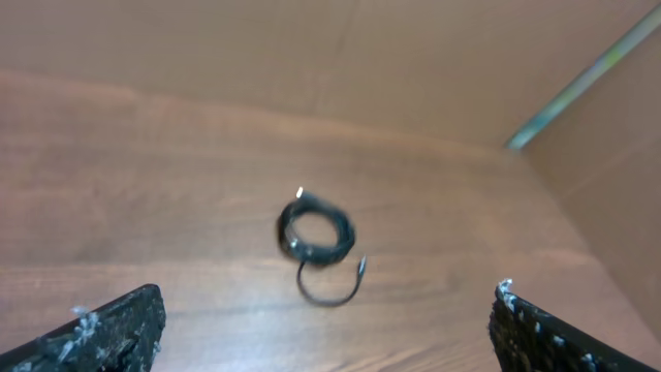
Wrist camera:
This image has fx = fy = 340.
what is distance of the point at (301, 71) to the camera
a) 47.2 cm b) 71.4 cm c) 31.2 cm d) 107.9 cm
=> b
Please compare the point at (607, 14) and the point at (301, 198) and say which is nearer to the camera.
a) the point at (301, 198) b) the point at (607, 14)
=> a
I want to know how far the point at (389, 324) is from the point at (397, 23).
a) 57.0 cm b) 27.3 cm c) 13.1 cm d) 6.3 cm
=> a
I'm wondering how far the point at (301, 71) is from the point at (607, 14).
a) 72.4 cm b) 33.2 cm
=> a
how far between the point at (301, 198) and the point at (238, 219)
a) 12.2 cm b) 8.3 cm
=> a
